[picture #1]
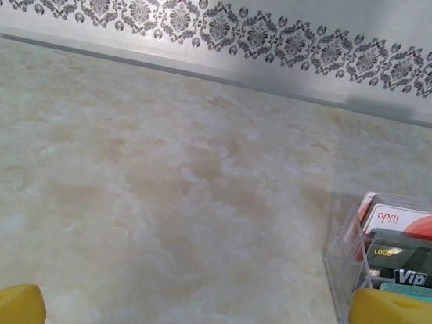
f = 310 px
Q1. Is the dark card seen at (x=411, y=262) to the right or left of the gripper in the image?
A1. Right

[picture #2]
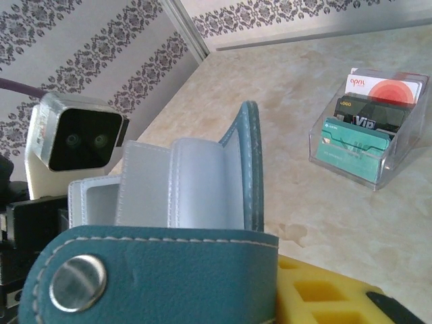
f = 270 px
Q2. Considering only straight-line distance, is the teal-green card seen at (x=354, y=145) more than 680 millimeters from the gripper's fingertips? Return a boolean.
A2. False

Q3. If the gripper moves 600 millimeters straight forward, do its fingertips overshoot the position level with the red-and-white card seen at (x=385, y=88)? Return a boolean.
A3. True

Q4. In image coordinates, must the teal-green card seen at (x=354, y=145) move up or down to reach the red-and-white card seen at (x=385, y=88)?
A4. Up

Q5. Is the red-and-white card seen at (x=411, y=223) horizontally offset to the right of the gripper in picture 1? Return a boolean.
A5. True

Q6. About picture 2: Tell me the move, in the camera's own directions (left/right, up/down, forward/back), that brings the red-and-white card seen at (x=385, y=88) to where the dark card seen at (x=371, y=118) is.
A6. Left: 13 millimeters, then down: 36 millimeters, then forward: 7 millimeters

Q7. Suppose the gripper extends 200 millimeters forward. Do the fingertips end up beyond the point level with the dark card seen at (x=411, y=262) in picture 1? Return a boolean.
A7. True

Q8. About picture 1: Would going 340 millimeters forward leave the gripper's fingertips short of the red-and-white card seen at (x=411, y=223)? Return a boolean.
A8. False

